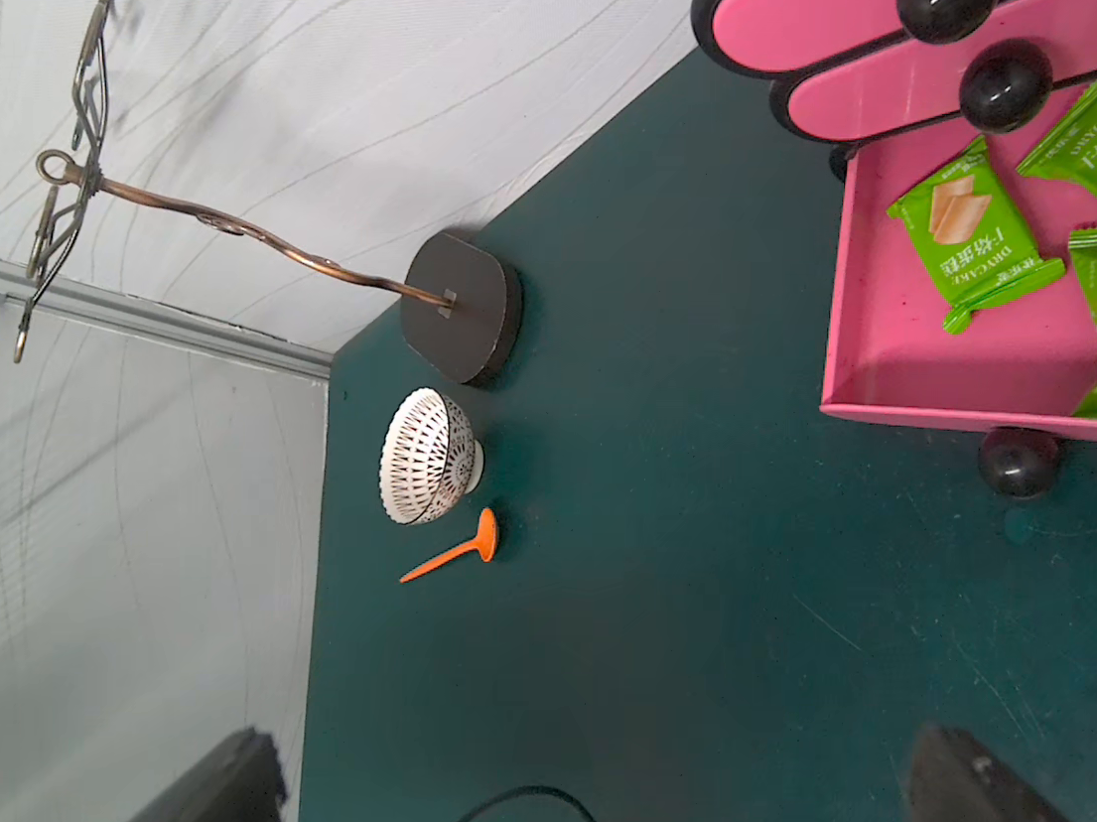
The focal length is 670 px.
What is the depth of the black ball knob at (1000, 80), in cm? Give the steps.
Physical size ~ 2.9 cm
Edges: (980, 56), (1032, 118)
Size in the image = sqrt((1032 - 980)**2 + (118 - 56)**2) = 81 px
Depth = focal length * physical size / size in the image = 670 * 2.9 / 81 = 24.0 cm
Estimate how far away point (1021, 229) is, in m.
0.305
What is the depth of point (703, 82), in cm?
51.4
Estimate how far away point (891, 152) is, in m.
0.358
